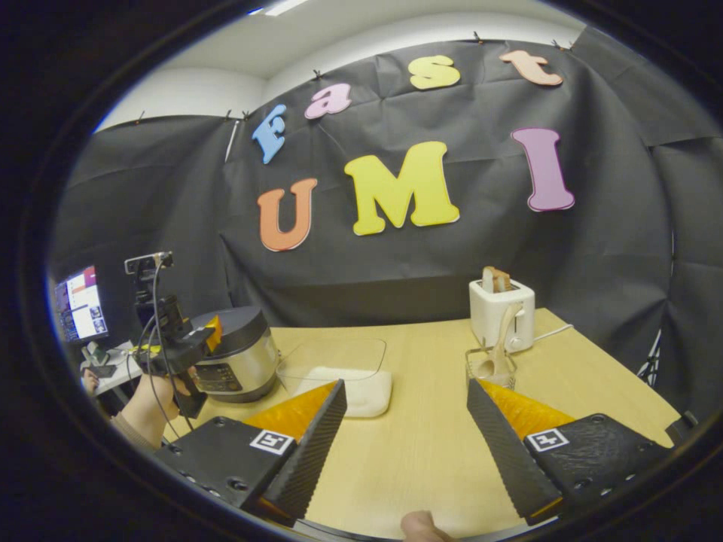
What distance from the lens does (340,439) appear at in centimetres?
31.4

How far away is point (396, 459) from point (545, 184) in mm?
799

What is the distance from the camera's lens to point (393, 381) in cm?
47.8

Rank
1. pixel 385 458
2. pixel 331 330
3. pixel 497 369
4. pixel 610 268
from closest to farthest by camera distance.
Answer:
pixel 385 458
pixel 497 369
pixel 610 268
pixel 331 330

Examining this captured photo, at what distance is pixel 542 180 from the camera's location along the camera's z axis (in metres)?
0.517

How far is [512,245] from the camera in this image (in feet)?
2.024

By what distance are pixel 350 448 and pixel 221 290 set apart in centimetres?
112.9

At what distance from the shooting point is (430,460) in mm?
232

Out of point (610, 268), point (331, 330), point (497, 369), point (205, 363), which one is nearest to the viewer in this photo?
point (497, 369)

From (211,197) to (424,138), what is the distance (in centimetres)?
106.3

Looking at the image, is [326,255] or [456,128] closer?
[456,128]

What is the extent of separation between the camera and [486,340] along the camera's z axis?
1.659 feet

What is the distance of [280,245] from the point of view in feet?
3.263

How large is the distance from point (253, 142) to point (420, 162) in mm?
915

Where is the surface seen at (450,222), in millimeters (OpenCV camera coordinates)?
(258, -168, 685)

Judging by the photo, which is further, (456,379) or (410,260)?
(410,260)

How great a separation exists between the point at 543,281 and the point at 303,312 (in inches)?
35.92

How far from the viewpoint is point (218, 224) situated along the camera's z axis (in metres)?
1.131

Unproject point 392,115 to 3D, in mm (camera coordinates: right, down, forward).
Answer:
(81, -638, 722)

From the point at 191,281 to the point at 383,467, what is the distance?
3.902 ft

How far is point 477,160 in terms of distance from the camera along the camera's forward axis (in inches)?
24.00

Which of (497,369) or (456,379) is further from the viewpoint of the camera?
(456,379)

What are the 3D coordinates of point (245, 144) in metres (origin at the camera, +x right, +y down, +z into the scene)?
(-0.657, -0.777, 1.064)
